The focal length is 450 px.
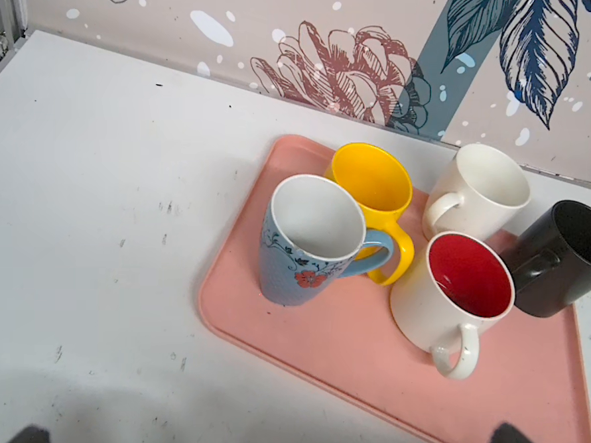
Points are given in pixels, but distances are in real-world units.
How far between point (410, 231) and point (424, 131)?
213 millimetres

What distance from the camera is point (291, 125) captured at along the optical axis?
23.16 inches

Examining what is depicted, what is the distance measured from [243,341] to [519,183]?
32.6 centimetres

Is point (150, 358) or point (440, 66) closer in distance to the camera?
point (150, 358)

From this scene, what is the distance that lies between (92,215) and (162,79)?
0.22m

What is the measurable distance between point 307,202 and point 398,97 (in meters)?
0.32

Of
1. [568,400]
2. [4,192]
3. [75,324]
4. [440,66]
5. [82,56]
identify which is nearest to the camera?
[75,324]

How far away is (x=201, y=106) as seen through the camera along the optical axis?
0.56m

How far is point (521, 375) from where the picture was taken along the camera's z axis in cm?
47.2

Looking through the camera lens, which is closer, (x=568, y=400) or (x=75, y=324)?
(x=75, y=324)

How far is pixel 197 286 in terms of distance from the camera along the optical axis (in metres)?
0.42

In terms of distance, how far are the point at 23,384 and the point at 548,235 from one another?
0.49 metres

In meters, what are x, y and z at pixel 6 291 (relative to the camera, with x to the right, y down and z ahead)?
(-0.244, 0.054, 0.365)

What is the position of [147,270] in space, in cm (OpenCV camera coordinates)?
(-14.0, 4.1, 41.4)

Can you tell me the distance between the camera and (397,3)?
554mm

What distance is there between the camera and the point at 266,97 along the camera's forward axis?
65.2 cm

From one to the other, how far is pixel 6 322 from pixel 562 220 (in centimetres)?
54.6

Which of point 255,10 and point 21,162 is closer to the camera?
point 21,162

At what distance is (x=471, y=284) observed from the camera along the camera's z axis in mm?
458

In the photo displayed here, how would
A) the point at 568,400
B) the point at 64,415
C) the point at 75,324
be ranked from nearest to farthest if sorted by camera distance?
1. the point at 64,415
2. the point at 75,324
3. the point at 568,400

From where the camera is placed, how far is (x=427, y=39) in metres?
0.59

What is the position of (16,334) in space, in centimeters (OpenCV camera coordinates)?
(-22.4, 8.4, 35.0)

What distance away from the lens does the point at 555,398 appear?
0.47m
